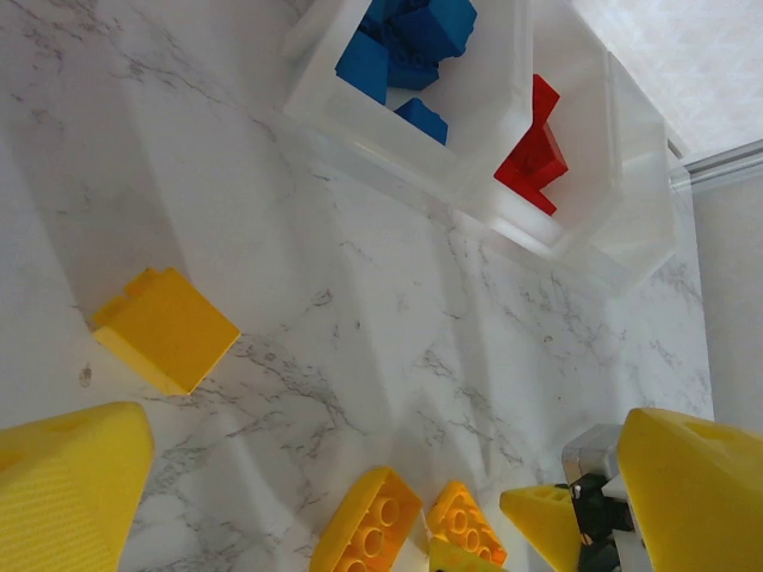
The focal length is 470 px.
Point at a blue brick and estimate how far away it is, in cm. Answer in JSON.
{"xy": [435, 26], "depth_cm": 28.0}
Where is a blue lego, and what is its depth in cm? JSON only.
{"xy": [414, 112], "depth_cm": 28.1}
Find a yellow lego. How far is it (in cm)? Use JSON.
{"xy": [162, 328], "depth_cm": 17.1}
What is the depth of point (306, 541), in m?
0.22
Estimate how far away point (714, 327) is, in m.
0.71
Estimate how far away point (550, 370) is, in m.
0.39
